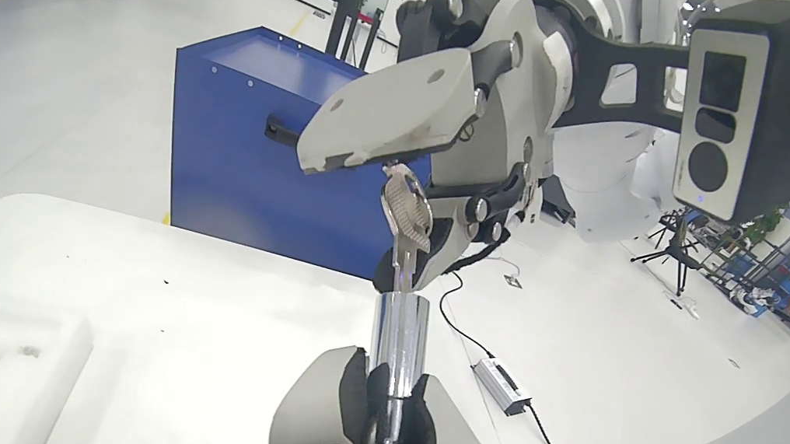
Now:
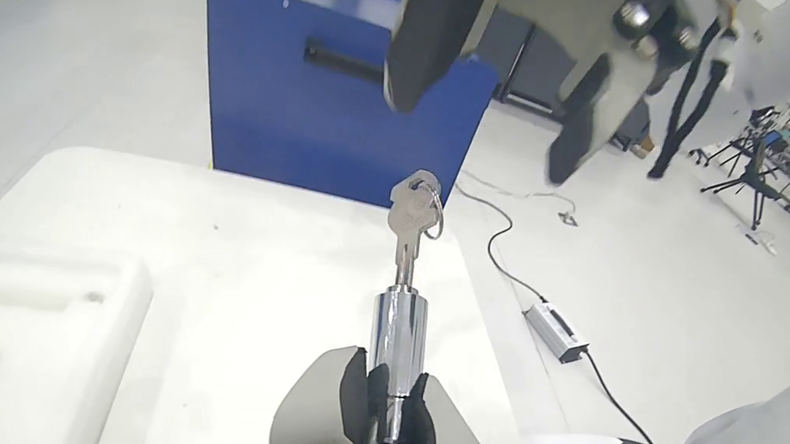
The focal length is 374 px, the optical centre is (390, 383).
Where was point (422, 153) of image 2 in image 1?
[373, 224]
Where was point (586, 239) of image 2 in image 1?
[529, 300]
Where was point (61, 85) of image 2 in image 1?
[24, 120]
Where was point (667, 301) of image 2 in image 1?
[602, 359]
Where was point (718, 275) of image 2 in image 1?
[647, 336]
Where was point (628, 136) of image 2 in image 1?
[567, 210]
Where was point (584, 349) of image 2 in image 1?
[527, 403]
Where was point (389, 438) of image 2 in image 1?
moved
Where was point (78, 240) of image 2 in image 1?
[20, 289]
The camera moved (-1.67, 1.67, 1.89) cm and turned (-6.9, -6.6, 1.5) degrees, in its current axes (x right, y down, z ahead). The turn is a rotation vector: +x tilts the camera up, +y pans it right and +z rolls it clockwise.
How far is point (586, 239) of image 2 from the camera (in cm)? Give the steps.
Same point in image 1: (529, 300)
Lens distortion: small
Corrected for the turn = (529, 300) rotated by (6.9, 6.6, -1.5) degrees = (584, 241)
Disparity in x = 584 - 586 = -2 px, too small to triangulate
Depth by eye ≈ 226.8 cm
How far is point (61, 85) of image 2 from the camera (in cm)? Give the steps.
Same point in image 1: (24, 120)
Lens distortion: too large to triangulate
Depth by eye ≈ 162.4 cm
